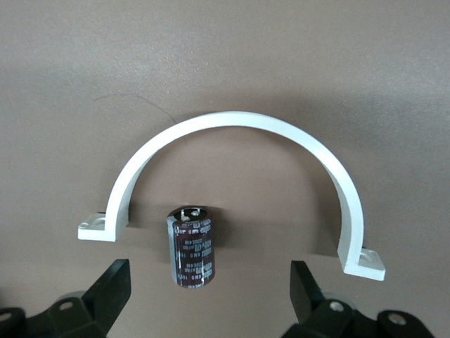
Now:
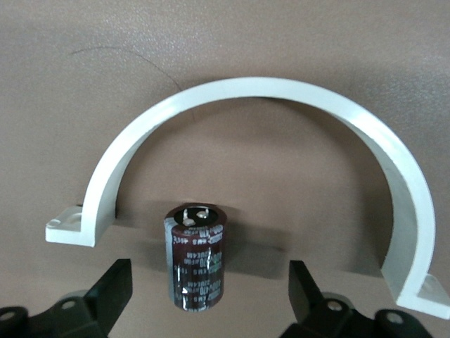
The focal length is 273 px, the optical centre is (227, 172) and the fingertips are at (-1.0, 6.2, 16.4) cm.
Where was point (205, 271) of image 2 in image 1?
[199, 254]
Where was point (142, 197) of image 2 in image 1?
[149, 203]
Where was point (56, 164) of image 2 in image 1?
[82, 182]
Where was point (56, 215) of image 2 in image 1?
[83, 220]
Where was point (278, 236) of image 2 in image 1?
[256, 228]
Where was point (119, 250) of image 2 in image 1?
[133, 243]
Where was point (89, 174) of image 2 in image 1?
[108, 187]
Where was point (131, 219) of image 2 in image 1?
[140, 221]
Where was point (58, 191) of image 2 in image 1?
[83, 203]
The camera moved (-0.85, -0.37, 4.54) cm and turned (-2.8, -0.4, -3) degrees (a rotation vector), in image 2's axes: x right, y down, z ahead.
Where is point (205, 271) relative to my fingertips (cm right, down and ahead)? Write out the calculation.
In image 1: (199, 254)
Lens distortion: small
With the camera's turn undone = (199, 254) rotated by (2.8, 0.4, 3) degrees = (197, 238)
Disparity in y = 238 - 271 = -33 px
Pixels from centre = 238 - 172 = 66 px
Depth = (focal length * move down - pixels from centre * move ahead) / disparity = (273 * (-0.37) - 66 * 4.54) / (-33) = (-101.01 - 299.64) / (-33) = -400.65 / (-33) = 12.1 cm
Right of the camera = (x - centre x) * depth / focal length = (205 - 227) * 12.1 / 273 = -1.0 cm
Down from the camera = (y - centre y) * depth / focal length = (271 - 172) * 12.1 / 273 = 4.4 cm
Offset = (right, down, depth) - fingertips = (-1.0, 4.4, 12.1) - (-1.0, 6.2, 16.4) = (0.0, -1.8, -4.3) cm
Between the fingers? no
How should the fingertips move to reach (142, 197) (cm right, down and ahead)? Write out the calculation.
In image 1: (149, 203)
Lens distortion: small, but the point shifts too little to triangulate reliably
Depth ≈ 14.8 cm
Right of the camera = (x - centre x) * depth / focal length = (142 - 227) * 14.8 / 273 = -4.6 cm
Down from the camera = (y - centre y) * depth / focal length = (197 - 172) * 14.8 / 273 = 1.4 cm
Offset = (right, down, depth) - fingertips = (-4.6, 1.4, 14.8) - (-1.0, 6.2, 16.4) = (-3.6, -4.8, -1.6) cm
Between the fingers? no
